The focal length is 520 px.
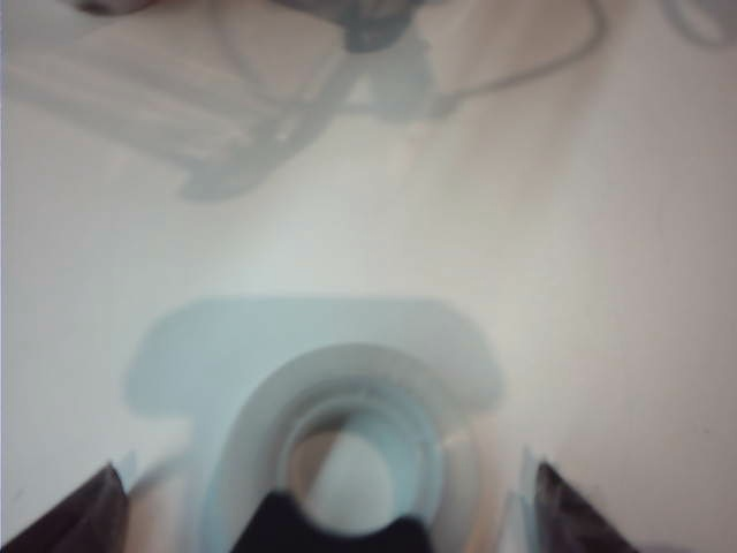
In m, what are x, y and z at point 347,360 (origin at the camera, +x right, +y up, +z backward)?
(-0.007, -0.019, -0.121)

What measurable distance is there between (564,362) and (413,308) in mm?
38

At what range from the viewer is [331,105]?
0.161 m

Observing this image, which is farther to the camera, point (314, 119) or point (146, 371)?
point (314, 119)

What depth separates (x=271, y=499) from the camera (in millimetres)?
93

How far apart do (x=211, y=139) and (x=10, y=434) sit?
89 millimetres

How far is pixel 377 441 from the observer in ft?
0.376

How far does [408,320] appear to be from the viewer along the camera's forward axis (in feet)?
0.421

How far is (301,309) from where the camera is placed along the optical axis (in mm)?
128

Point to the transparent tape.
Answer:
(346, 451)

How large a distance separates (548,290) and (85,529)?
0.110 m

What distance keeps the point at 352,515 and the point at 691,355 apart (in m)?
0.089

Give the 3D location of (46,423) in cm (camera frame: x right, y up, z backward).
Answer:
(-7.2, -3.1, -11.3)

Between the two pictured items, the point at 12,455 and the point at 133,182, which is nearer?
the point at 12,455

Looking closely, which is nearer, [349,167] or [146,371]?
[146,371]

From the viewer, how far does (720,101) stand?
171 mm

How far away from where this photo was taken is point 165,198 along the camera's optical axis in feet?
0.464

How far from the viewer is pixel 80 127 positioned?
0.496 feet
